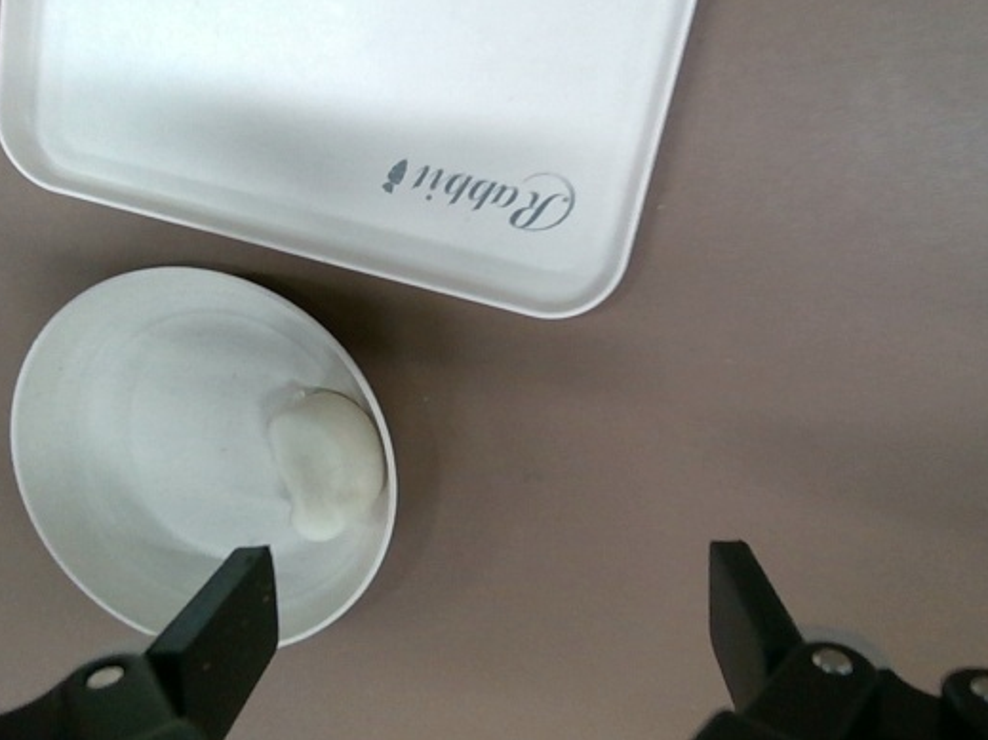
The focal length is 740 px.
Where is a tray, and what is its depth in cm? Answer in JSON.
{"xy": [381, 52], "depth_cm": 32.9}
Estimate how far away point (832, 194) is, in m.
0.318
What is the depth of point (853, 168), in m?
0.315
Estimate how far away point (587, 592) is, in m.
0.370
